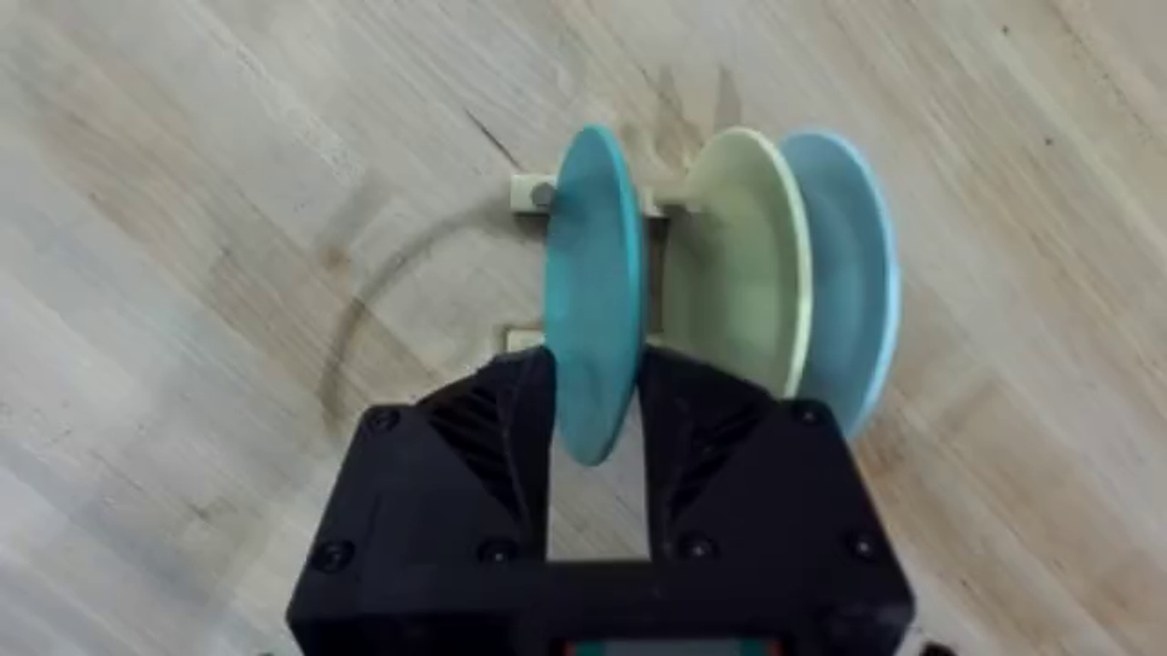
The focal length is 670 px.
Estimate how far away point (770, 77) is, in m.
0.288
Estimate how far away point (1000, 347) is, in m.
0.315
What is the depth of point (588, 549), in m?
0.315
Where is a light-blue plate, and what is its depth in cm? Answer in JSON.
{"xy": [848, 219], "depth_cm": 19.5}
